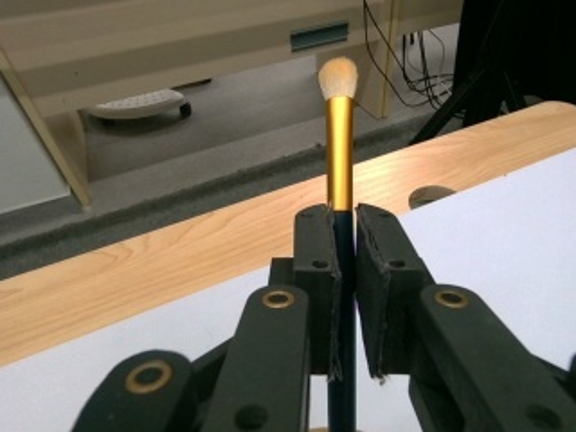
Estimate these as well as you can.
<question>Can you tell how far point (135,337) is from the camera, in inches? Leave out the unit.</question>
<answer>9.4</answer>
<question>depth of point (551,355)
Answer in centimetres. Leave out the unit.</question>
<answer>20.5</answer>
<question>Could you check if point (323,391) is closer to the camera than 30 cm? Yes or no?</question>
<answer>Yes</answer>
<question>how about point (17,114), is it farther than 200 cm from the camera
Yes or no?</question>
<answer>No</answer>
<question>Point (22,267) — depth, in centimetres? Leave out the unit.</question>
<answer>114.5</answer>
